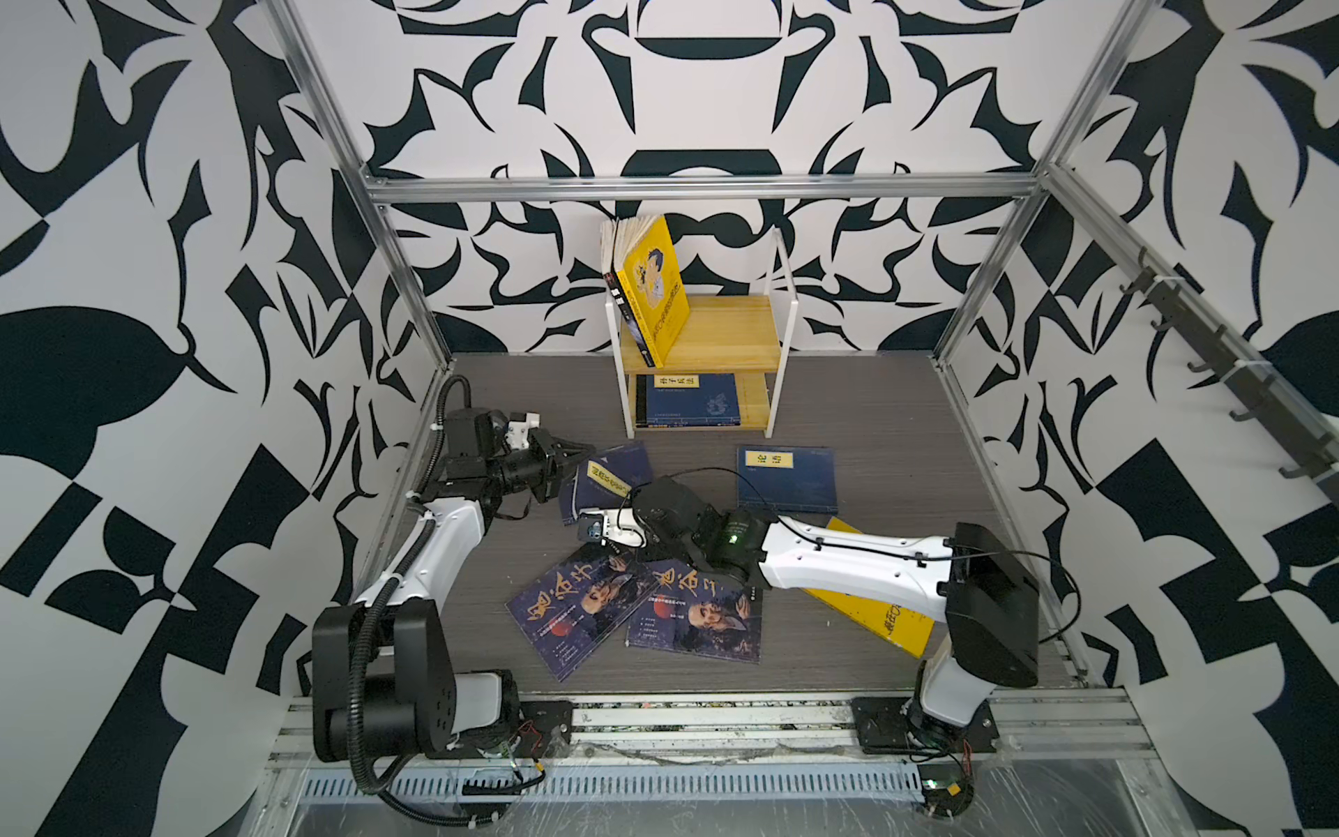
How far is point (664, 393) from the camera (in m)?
1.08
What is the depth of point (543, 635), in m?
0.82
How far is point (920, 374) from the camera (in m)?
1.25
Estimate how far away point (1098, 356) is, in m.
0.84
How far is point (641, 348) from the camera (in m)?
0.89
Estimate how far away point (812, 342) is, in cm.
126.4
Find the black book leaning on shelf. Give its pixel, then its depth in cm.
(613, 278), 78.4 cm
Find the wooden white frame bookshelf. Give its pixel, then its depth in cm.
(725, 366), 94.2 cm
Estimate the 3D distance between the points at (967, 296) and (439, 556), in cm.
115.3
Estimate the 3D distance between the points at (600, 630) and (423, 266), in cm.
80.8
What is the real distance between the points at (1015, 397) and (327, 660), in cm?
113.8
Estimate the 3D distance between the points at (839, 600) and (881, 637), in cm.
8.1
